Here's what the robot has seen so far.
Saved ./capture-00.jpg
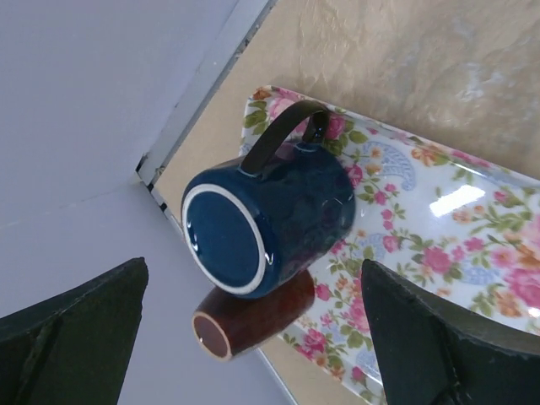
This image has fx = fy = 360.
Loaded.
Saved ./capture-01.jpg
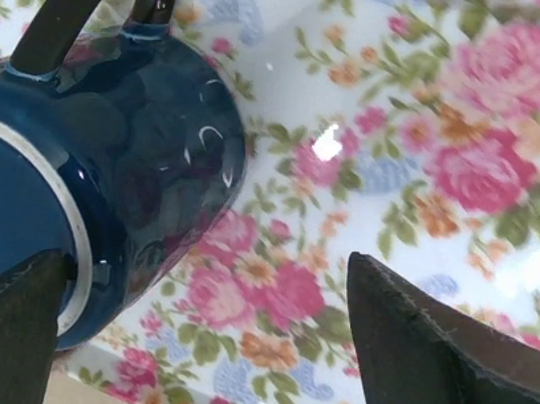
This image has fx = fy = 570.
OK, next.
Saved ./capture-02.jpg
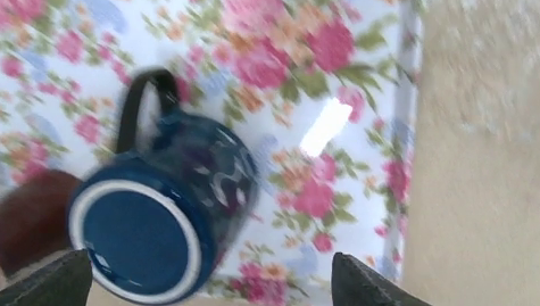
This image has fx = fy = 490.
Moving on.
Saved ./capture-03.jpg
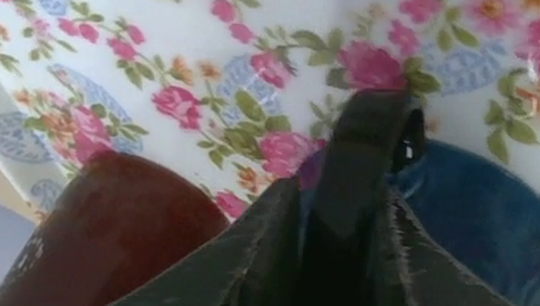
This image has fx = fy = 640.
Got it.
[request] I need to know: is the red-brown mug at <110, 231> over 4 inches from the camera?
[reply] yes
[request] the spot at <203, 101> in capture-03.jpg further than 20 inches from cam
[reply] no
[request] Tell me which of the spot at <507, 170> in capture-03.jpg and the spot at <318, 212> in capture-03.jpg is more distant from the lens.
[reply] the spot at <507, 170> in capture-03.jpg
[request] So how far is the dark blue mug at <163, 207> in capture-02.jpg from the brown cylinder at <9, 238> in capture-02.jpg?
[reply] 4.8 inches
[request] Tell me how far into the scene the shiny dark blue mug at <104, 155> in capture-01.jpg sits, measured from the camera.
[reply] 5.6 inches
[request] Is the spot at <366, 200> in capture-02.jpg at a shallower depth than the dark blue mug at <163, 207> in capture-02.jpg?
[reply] no
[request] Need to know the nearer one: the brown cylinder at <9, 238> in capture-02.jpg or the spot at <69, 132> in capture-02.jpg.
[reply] the brown cylinder at <9, 238> in capture-02.jpg
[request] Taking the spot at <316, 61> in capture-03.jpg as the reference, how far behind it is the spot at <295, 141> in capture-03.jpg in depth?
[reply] 1.1 inches
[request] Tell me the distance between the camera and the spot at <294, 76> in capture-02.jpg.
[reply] 11.1 inches
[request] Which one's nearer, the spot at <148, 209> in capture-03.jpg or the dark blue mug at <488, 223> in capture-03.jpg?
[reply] the dark blue mug at <488, 223> in capture-03.jpg
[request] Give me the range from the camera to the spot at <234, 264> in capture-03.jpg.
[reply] 3.8 inches
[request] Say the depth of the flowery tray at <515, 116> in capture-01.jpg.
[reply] 7.1 inches
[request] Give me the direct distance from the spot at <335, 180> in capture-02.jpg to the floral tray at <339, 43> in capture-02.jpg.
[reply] 3.2 inches
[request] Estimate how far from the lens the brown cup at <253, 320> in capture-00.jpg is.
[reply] 10.2 inches
